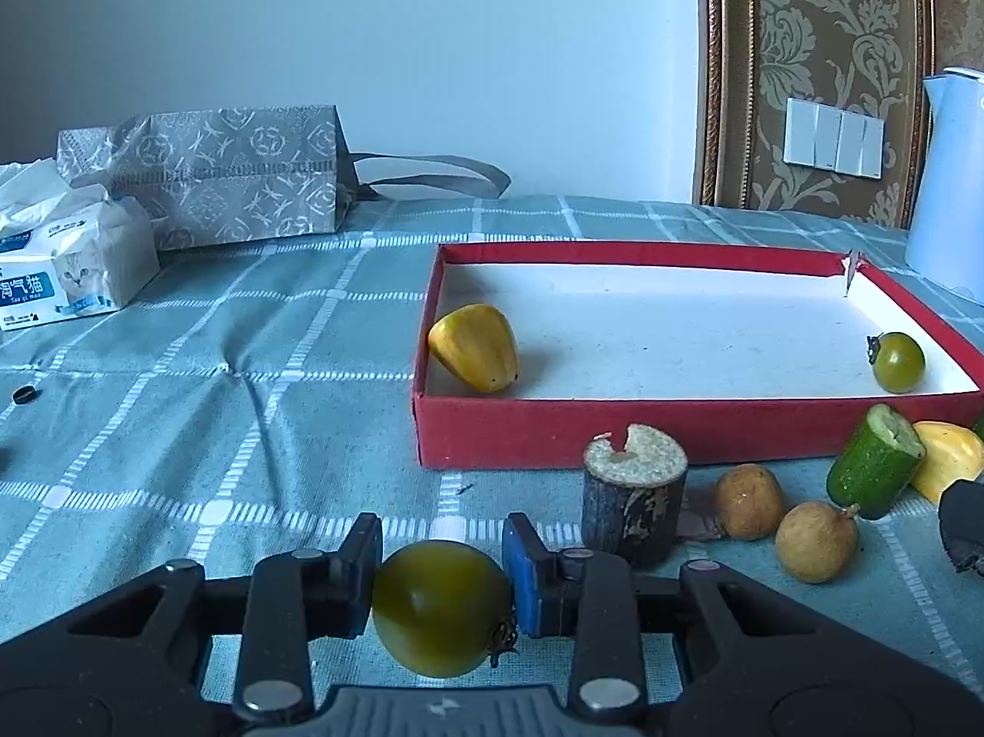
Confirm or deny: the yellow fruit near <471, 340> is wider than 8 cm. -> No.
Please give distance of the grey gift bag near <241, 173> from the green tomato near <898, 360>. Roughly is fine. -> I get 52 cm.
